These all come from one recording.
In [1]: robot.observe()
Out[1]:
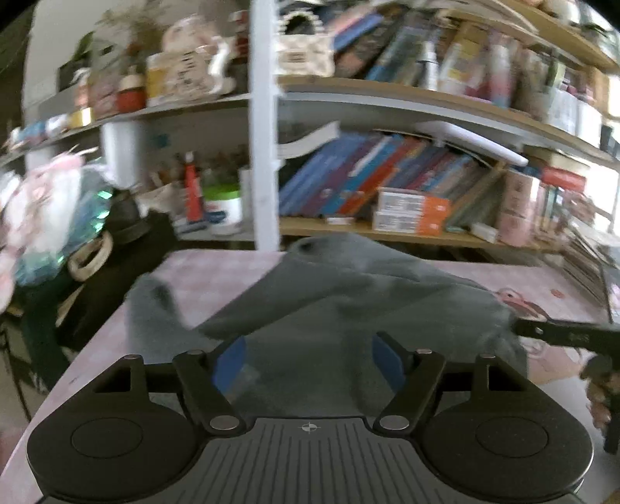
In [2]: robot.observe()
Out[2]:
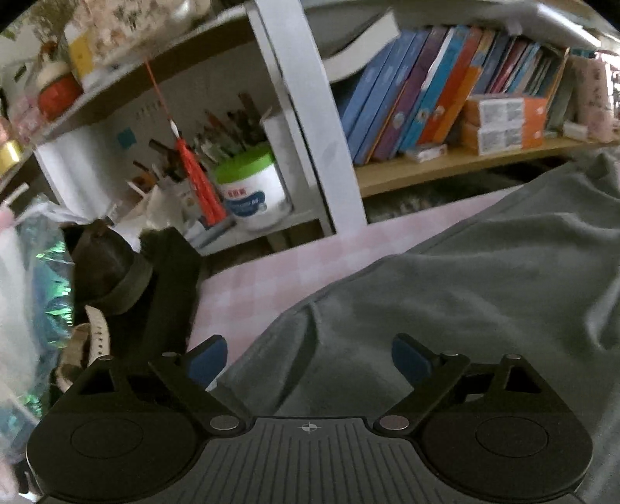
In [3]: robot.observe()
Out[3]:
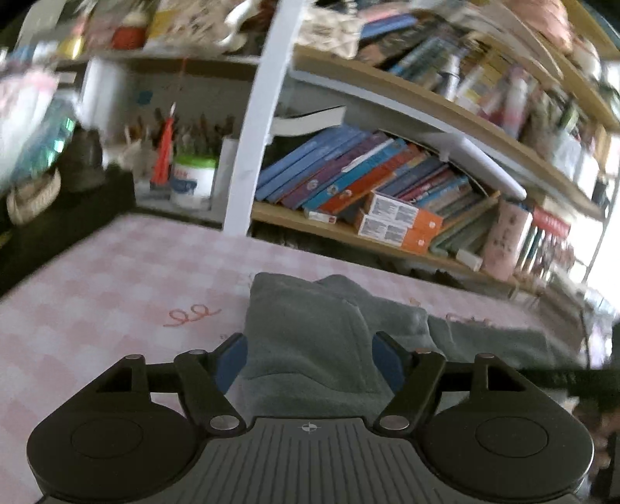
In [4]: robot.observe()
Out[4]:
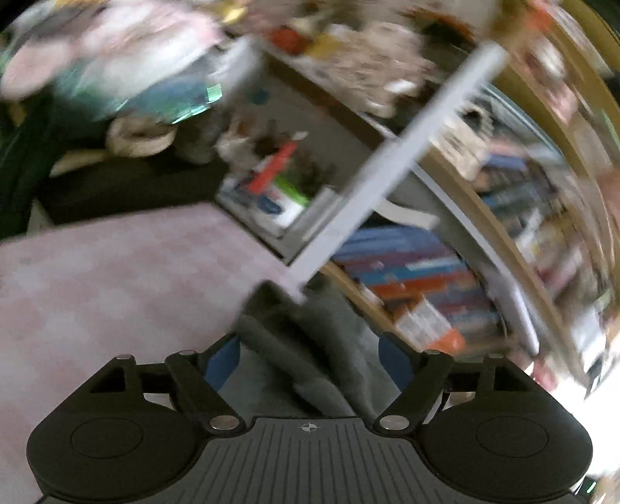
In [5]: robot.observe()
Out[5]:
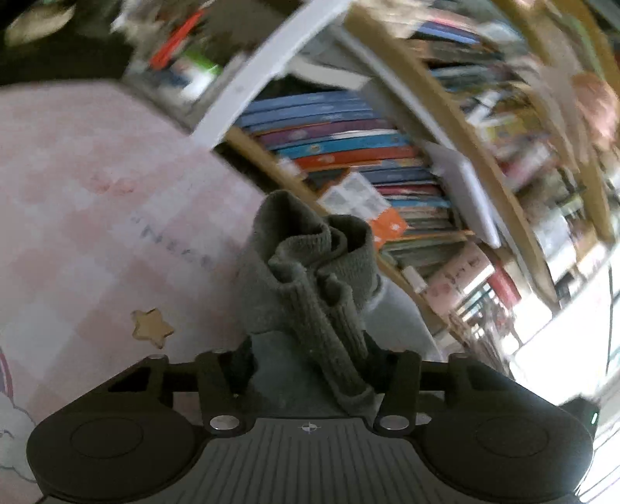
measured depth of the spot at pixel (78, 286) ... 4.6 in
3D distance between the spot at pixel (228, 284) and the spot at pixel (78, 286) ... 4.7 in
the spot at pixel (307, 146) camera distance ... 18.7 in
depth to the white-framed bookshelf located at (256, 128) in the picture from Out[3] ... 15.6 in
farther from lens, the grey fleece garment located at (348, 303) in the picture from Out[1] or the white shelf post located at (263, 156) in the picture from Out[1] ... the white shelf post
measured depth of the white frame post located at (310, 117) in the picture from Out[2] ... 10.4 in
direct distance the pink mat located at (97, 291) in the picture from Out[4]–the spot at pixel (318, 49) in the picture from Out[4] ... 20.9 in
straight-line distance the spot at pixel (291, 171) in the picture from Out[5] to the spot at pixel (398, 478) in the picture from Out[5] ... 18.6 in
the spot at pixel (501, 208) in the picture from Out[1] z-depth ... 21.1 in
